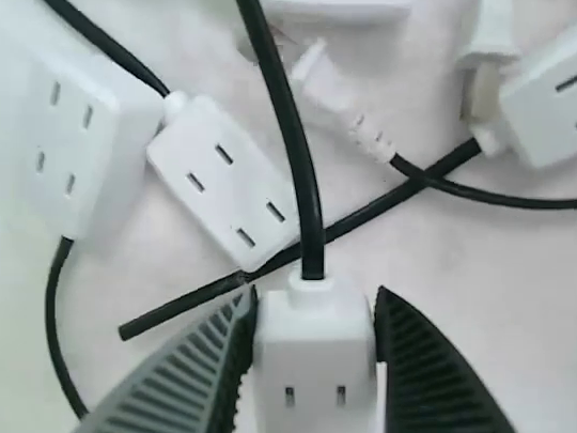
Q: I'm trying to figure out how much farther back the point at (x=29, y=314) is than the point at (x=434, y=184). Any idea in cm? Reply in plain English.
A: It's 3.6 centimetres deeper.
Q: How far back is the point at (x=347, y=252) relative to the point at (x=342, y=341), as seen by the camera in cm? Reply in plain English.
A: Approximately 5.3 centimetres.
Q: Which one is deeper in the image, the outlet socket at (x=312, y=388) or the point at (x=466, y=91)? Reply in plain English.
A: The point at (x=466, y=91) is farther.
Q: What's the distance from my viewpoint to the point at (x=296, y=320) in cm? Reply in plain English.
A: About 11.0 centimetres from the camera.
